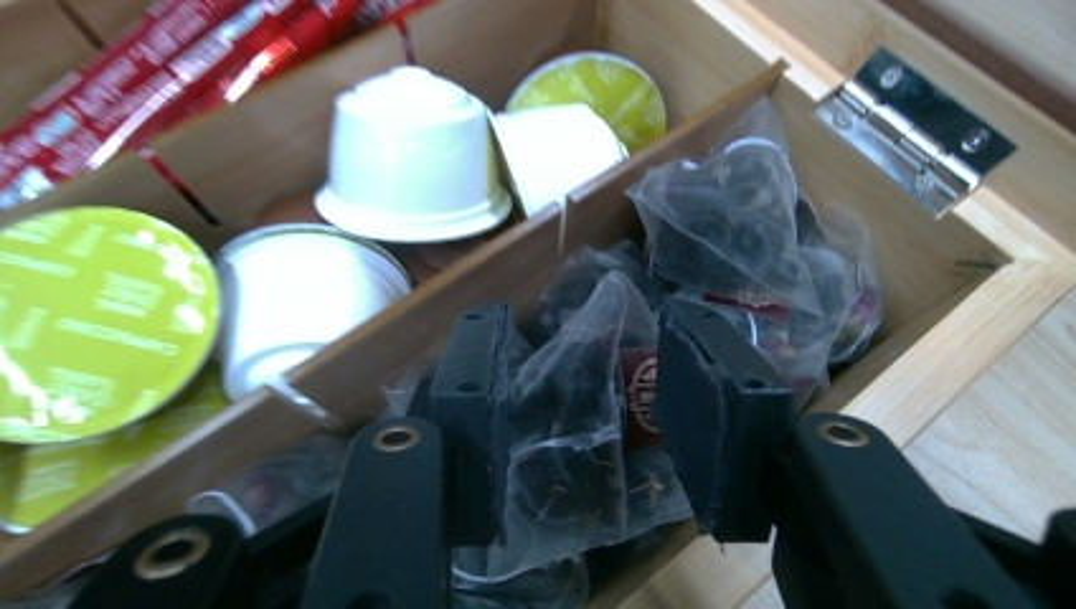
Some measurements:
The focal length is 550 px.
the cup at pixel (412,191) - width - 4.2 centimetres.
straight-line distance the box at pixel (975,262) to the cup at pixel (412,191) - 13.1 centimetres.
